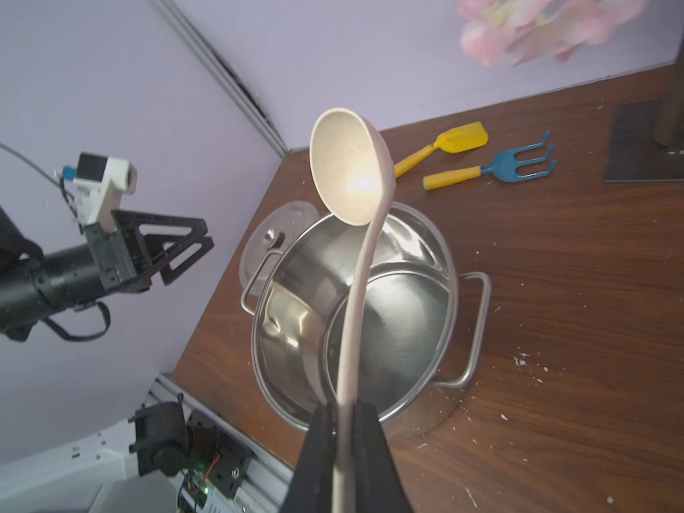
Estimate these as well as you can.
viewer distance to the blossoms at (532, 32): 15.8 centimetres
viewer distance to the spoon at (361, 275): 13.6 centimetres
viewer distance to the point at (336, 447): 7.8 centimetres
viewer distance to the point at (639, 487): 27.1 centimetres
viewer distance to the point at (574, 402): 31.9 centimetres
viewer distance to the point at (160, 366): 75.4 centimetres
